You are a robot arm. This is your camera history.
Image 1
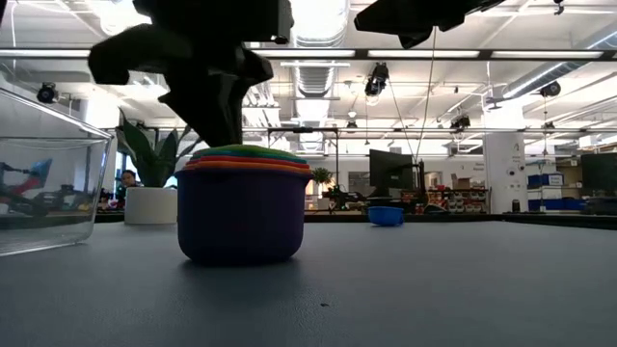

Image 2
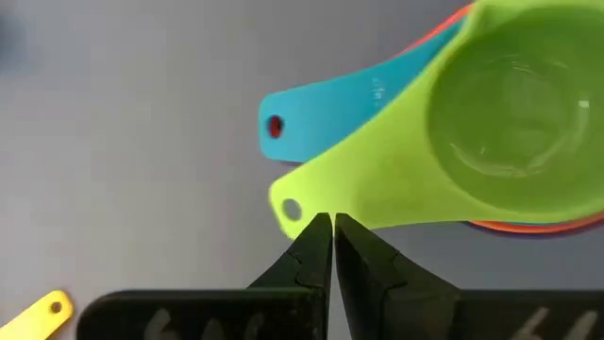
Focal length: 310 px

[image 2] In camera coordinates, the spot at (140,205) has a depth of 229 millimetres.
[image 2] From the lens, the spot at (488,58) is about 103 millimetres away.
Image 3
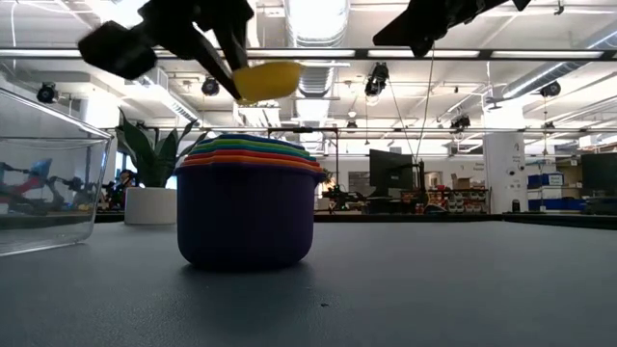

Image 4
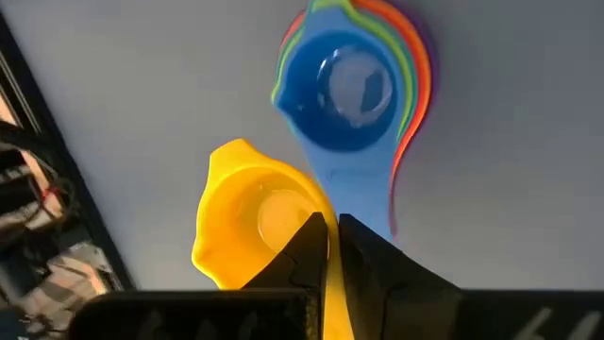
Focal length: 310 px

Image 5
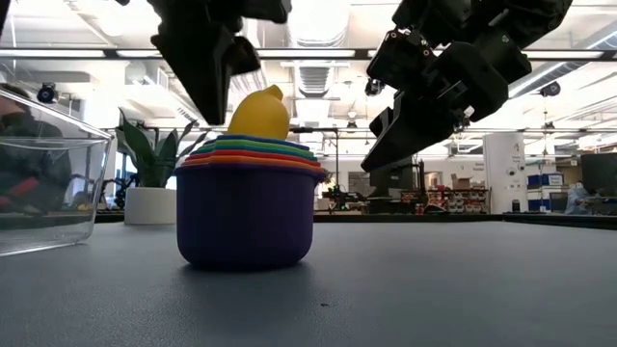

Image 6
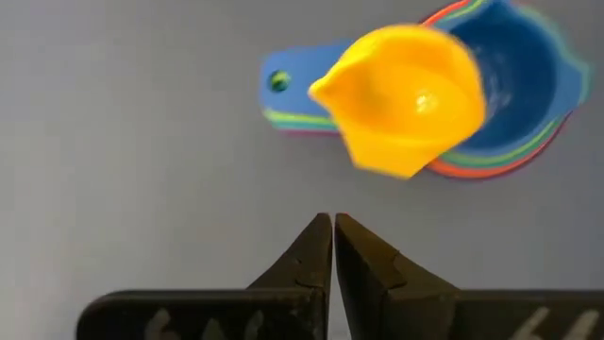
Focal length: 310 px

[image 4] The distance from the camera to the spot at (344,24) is 135 millimetres.
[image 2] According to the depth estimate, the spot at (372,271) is 64 millimetres from the camera.
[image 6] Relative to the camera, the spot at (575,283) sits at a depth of 206 millimetres.
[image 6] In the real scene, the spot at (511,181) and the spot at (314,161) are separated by 130 millimetres, point to point.
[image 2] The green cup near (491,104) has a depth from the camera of 109 millimetres.
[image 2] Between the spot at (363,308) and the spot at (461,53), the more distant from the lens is the spot at (461,53).
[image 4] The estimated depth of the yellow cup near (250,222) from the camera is 129 millimetres.
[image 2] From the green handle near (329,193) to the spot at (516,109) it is 74 millimetres.
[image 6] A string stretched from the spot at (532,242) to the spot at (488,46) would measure 143 millimetres.
